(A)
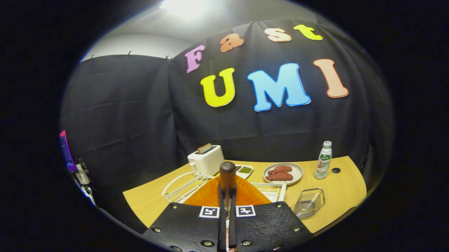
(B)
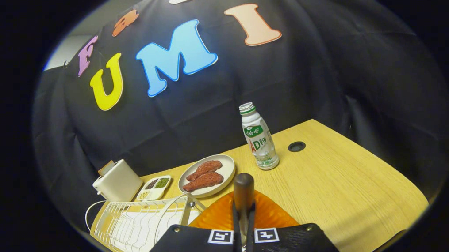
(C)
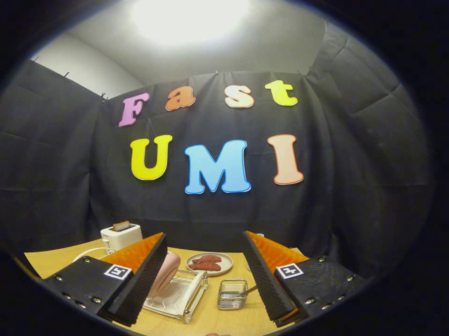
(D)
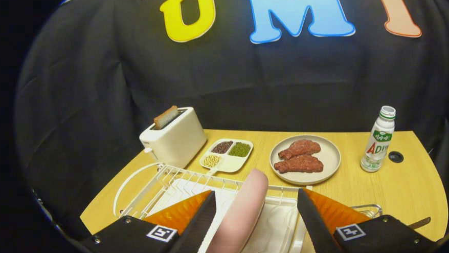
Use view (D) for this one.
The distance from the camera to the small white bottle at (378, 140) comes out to twenty-four centimetres.
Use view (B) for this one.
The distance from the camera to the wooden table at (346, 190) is seventeen centimetres.
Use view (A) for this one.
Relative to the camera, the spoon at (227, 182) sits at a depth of nine centimetres.
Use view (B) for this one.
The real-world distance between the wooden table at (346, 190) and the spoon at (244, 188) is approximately twenty-three centimetres.
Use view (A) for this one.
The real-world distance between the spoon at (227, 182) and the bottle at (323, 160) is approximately forty-five centimetres.
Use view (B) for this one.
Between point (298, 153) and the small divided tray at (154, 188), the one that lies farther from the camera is the small divided tray at (154, 188).
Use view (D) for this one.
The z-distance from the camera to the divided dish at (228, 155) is fifty-four centimetres.
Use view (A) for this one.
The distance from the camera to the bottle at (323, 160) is thirty-two centimetres.
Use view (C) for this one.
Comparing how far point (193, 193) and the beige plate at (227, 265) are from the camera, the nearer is the beige plate at (227, 265).
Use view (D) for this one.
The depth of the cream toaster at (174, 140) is fifty-one centimetres.
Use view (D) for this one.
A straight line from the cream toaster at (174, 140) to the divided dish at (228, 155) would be eighteen centimetres long.
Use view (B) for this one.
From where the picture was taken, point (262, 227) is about seven centimetres away.
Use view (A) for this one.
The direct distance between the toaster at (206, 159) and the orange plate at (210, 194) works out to forty-nine centimetres.
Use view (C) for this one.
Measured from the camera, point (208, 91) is ninety-three centimetres away.
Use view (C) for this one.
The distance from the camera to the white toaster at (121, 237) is forty-eight centimetres.
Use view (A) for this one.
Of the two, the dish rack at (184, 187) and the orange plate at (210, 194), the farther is the dish rack.
